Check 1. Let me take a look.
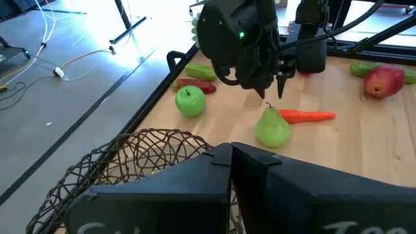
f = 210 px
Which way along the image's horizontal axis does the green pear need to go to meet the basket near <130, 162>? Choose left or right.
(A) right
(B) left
(B)
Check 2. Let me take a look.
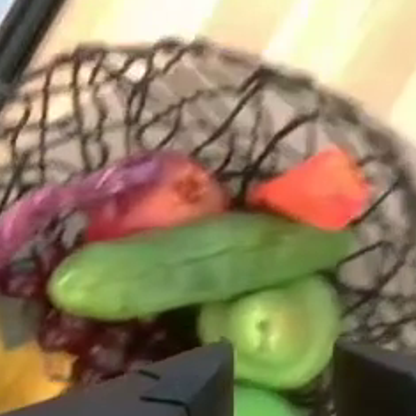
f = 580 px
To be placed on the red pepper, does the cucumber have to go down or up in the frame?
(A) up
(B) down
(A)
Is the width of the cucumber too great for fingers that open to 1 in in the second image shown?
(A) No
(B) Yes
(B)
